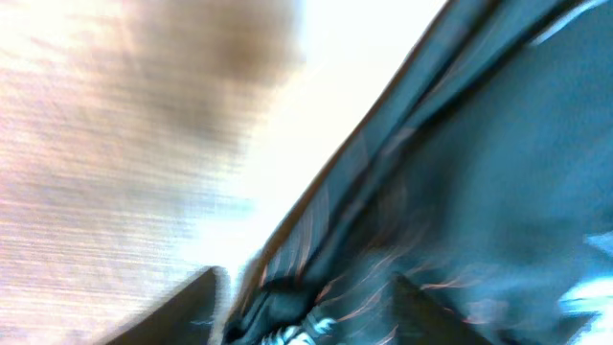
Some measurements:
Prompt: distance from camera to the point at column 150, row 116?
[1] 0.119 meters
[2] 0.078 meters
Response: [1]

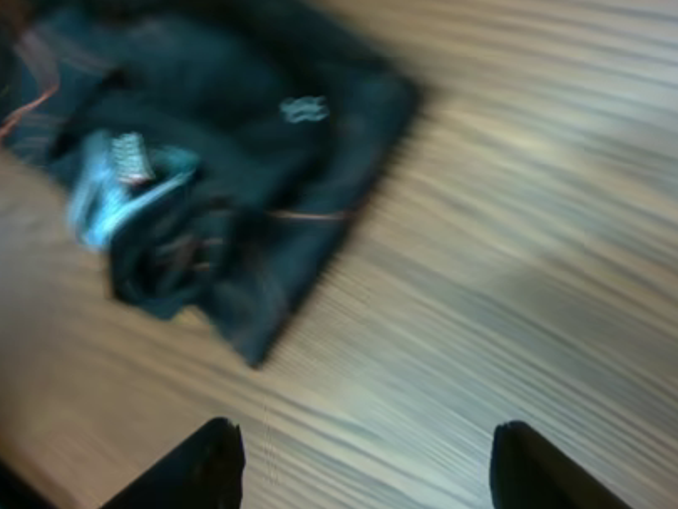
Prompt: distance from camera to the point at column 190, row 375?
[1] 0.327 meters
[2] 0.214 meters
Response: [1]

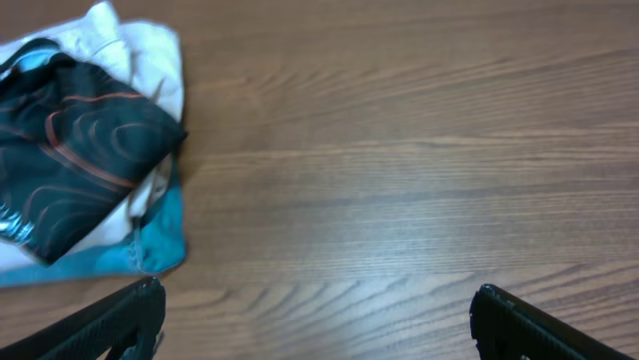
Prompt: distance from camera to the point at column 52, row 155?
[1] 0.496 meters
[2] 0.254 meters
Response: [2]

